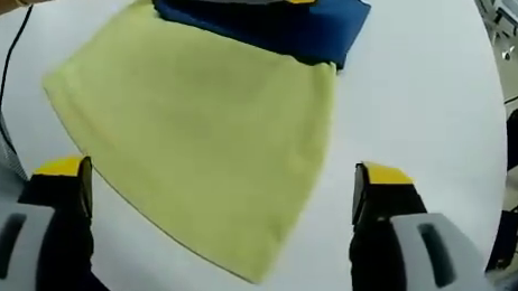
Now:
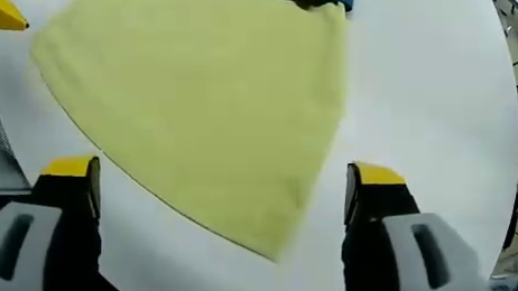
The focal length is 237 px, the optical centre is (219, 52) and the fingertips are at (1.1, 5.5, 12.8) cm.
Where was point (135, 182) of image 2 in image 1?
[137, 212]
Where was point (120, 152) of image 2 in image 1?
[124, 186]
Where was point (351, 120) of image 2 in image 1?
[332, 171]
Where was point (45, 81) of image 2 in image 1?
[57, 113]
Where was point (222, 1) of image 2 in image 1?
[222, 58]
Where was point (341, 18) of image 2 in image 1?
[331, 78]
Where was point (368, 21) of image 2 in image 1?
[359, 77]
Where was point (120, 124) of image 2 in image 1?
[125, 163]
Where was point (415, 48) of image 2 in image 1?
[401, 102]
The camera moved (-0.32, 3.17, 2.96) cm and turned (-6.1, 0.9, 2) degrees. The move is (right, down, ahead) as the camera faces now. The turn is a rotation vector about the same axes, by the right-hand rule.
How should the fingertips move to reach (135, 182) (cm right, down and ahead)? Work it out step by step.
Same point in image 1: (137, 212)
Lens distortion: too large to triangulate
Estimated depth ≈ 14.9 cm
Right of the camera ≈ -6.3 cm
Down from the camera ≈ 9.7 cm
Offset = (right, down, depth) − fingertips = (-6.3, 9.7, 14.9) − (1.1, 5.5, 12.8) = (-7.4, 4.2, 2.1) cm
Between the fingers? no
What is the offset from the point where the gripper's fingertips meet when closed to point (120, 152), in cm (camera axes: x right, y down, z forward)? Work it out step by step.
Same point in image 1: (124, 186)
Lens distortion: too large to triangulate
Estimated depth ≈ 16.4 cm
Right of the camera ≈ -7.9 cm
Down from the camera ≈ 7.9 cm
Offset = (right, down, depth) − fingertips = (-7.9, 7.9, 16.4) − (1.1, 5.5, 12.8) = (-9.0, 2.4, 3.6) cm
Between the fingers? no
